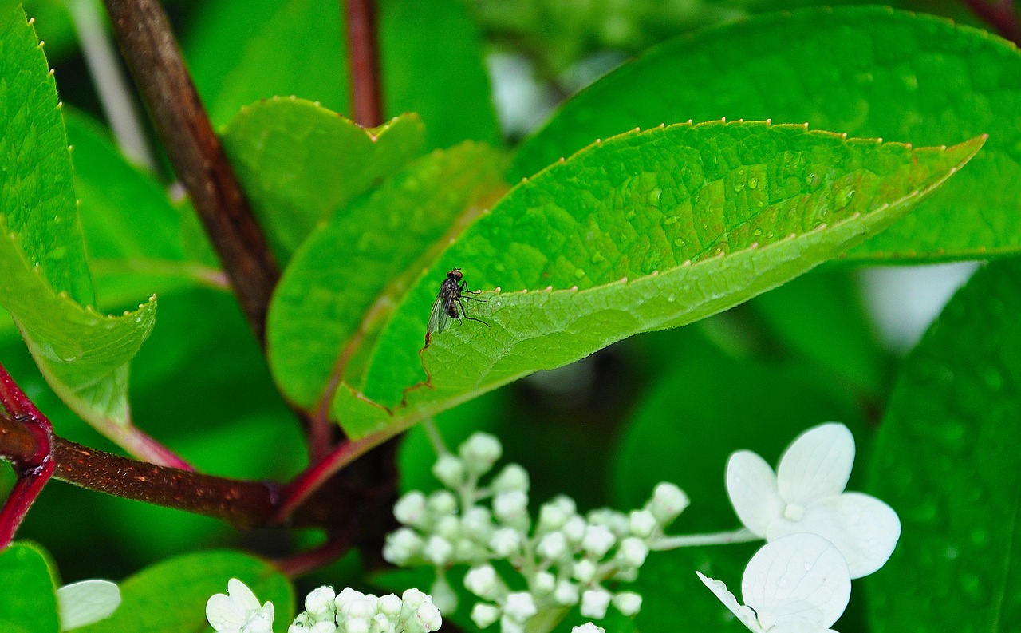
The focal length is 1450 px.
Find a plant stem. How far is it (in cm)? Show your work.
Pixel: (704, 539)
Endpoints: (652, 544), (759, 536)
Apparent size = sqrt((759 - 652)^2 + (544 - 536)^2) = 107 px
Real size: about 1.4 cm
Distance = focal length * real size / apparent size = 1450 * 1.4 / 107 = 19.0 cm
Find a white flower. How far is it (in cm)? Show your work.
Pixel: (813, 498)
Endpoints: (731, 456), (896, 539)
Apparent size = sqrt((896 - 731)^2 + (539 - 456)^2) = 185 px
Real size: about 2.3 cm
Distance = focal length * real size / apparent size = 1450 * 2.3 / 185 = 18.0 cm
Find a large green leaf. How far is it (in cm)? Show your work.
Pixel: (635, 234)
Endpoints: (334, 402), (977, 142)
Apparent size = sqrt((977 - 334)^2 + (402 - 142)^2) = 694 px
Real size: about 7.5 cm
Distance = focal length * real size / apparent size = 1450 * 7.5 / 694 = 15.7 cm
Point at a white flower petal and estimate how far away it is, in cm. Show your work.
Pixel: (849, 529)
Endpoints: (774, 522), (899, 537)
Apparent size = sqrt((899 - 774)^2 + (537 - 522)^2) = 126 px
Real size: about 1.5 cm
Distance = focal length * real size / apparent size = 1450 * 1.5 / 126 = 17.3 cm
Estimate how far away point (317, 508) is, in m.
0.193
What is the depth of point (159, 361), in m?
0.240
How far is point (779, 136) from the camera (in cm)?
15.5
